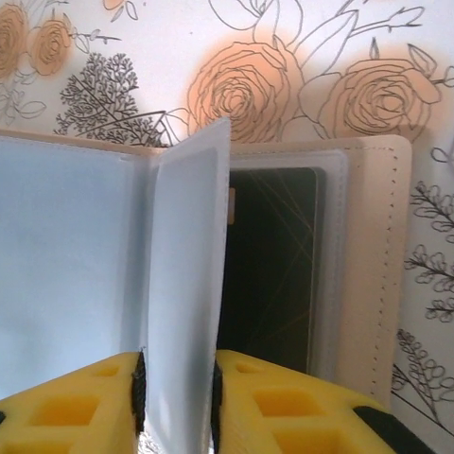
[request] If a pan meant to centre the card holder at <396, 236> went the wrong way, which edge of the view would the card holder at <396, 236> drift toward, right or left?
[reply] right
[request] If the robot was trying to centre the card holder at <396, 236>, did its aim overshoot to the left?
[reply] yes
